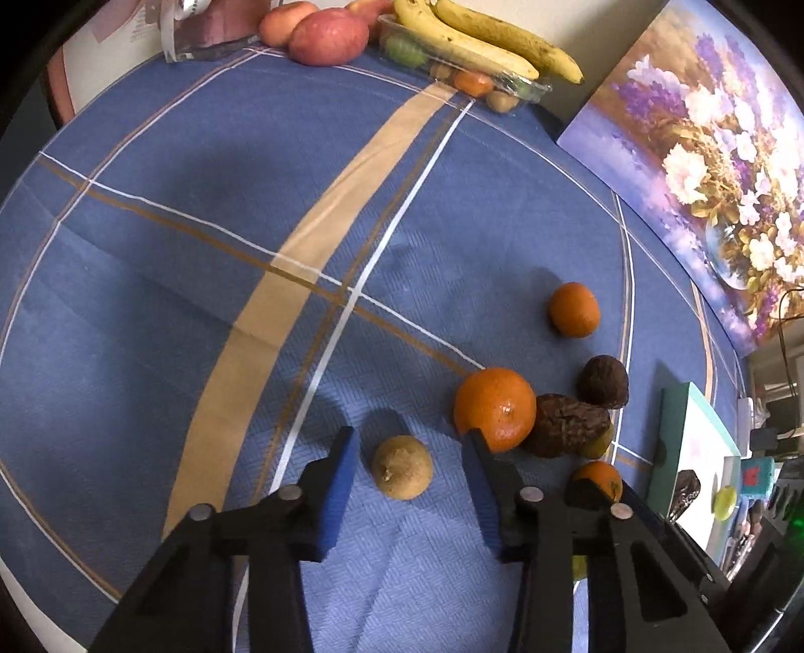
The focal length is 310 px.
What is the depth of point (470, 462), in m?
0.11
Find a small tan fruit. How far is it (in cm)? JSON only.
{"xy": [402, 466], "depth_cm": 11.5}
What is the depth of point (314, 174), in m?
0.16
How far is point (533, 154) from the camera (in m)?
0.23
